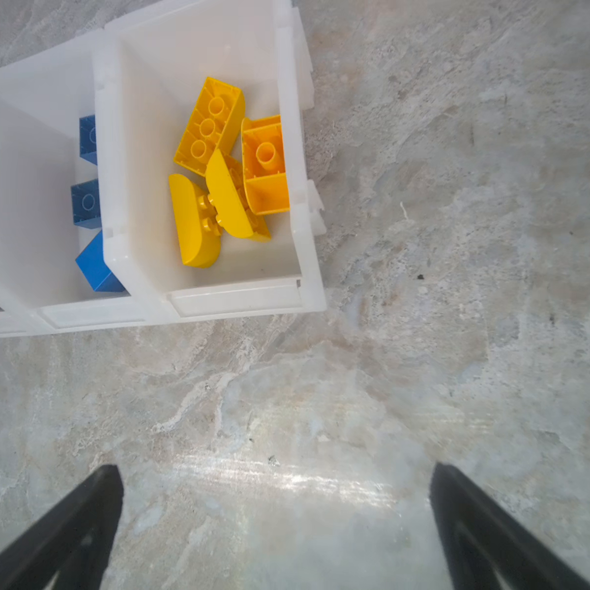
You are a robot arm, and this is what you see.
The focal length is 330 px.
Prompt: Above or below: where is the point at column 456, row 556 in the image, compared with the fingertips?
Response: below

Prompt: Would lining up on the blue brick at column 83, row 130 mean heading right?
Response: no

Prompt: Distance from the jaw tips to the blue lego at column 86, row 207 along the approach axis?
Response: 22.3 cm

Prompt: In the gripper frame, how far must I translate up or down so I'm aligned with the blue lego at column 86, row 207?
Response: up by 2.2 cm

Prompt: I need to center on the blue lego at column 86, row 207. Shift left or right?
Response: left

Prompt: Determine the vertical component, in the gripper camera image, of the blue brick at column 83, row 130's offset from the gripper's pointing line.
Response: up by 7.8 cm

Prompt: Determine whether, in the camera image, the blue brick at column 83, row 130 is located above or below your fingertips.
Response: above

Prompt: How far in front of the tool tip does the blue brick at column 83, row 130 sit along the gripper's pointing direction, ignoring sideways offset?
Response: 25.1 cm

